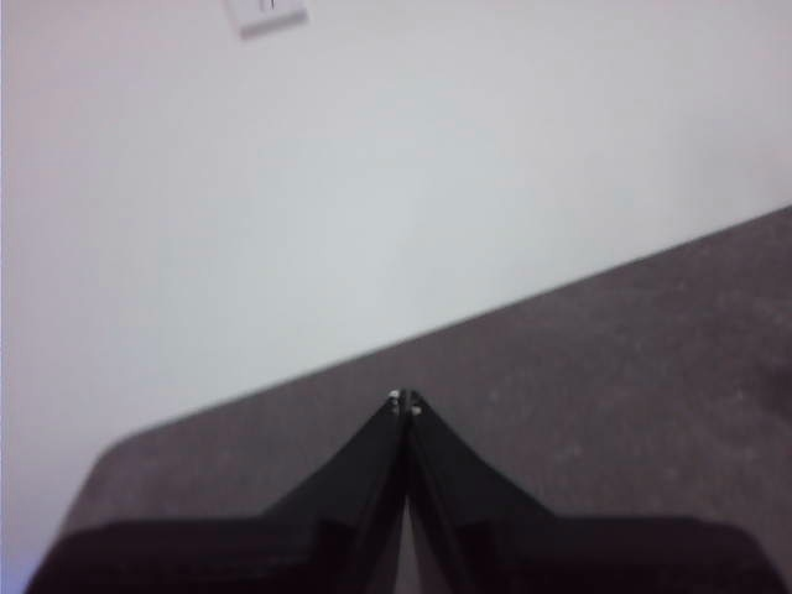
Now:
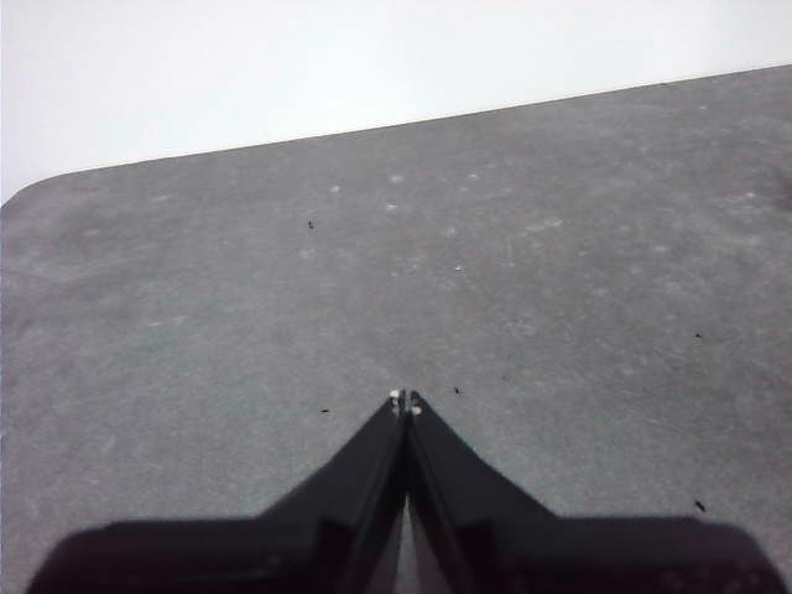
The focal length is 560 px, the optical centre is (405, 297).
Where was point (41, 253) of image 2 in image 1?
hidden
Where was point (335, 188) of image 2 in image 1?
hidden
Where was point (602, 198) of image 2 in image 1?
[611, 416]
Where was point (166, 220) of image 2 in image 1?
[237, 488]
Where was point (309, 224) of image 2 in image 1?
hidden
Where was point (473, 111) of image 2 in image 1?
[480, 315]
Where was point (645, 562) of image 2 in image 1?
on the gripper
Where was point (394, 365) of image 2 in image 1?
out of view
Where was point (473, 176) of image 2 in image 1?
[494, 399]
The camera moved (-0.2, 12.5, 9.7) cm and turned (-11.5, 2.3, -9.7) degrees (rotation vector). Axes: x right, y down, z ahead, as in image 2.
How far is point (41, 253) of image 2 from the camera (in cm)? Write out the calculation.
In image 1: hidden, so can't triangulate
Estimated depth ~ 52.3 cm
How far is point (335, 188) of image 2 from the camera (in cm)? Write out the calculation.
In image 1: hidden, so can't triangulate
Estimated depth ~ 58.5 cm
